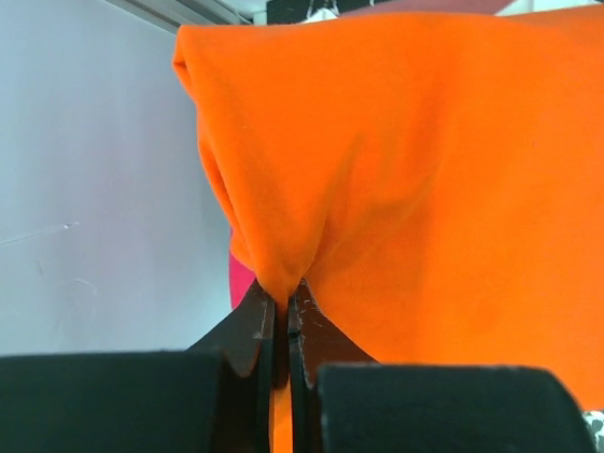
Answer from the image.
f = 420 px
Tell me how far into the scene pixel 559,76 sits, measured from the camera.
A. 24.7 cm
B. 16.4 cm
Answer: B.
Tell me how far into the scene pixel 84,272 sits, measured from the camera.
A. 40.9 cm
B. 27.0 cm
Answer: B.
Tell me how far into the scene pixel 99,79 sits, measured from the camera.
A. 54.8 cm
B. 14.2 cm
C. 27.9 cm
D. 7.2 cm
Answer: C.
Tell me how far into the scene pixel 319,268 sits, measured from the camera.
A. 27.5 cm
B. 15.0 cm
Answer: B.
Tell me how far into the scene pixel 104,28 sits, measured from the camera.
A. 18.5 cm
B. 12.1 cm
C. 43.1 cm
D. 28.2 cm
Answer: D.
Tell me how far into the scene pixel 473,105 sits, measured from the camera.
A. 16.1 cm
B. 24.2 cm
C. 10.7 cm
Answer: A.
